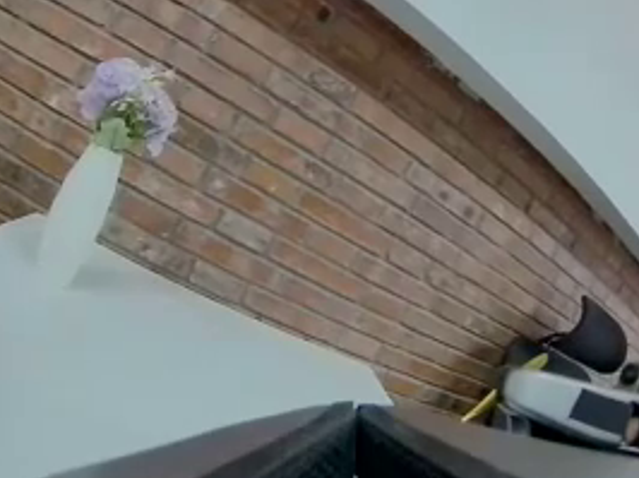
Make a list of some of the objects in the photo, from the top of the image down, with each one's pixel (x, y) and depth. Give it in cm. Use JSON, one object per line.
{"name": "purple flower bouquet", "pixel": [128, 106], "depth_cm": 38.9}
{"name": "white vase", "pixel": [80, 207], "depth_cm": 42.8}
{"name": "black office chair", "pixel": [596, 344], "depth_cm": 88.9}

